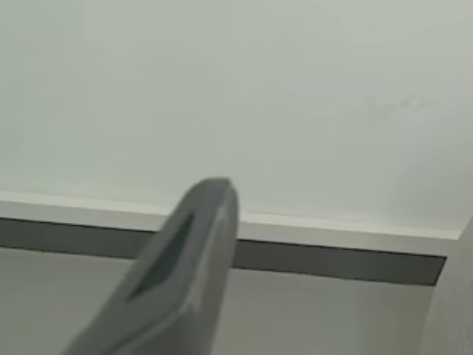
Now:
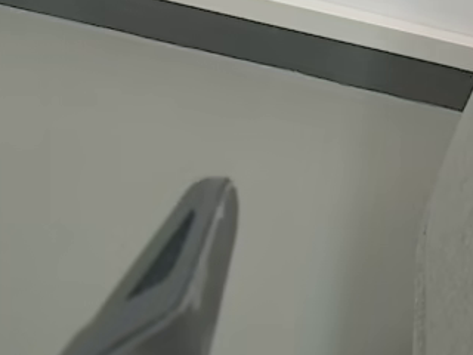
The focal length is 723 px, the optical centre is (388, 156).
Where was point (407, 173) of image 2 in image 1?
[402, 347]
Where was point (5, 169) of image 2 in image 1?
out of view
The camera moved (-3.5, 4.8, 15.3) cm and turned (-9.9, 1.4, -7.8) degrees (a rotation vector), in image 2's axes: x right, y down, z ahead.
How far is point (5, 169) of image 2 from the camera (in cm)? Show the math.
Match in image 1: out of view, so can't triangulate
Depth by eye ≈ 45.5 cm
